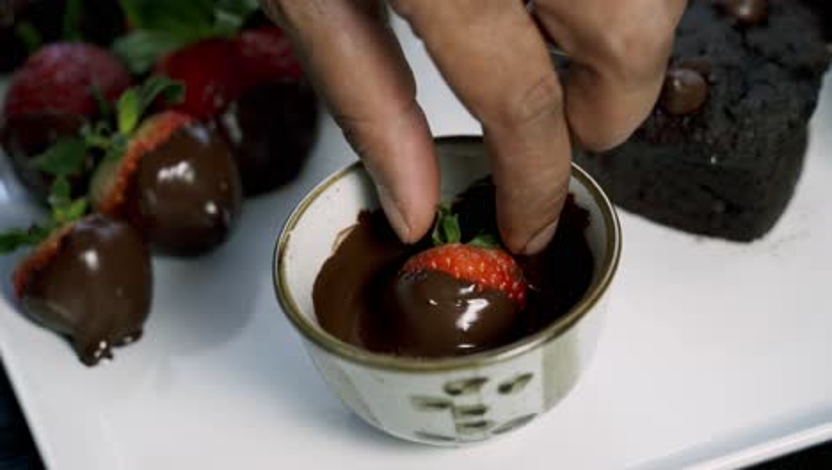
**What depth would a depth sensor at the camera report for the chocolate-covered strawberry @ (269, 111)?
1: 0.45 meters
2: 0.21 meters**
1

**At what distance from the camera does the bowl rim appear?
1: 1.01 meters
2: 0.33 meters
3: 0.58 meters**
2

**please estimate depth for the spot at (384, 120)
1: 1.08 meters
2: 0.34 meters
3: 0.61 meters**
2

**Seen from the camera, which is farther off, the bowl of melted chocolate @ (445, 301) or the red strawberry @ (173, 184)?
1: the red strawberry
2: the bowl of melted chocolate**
1

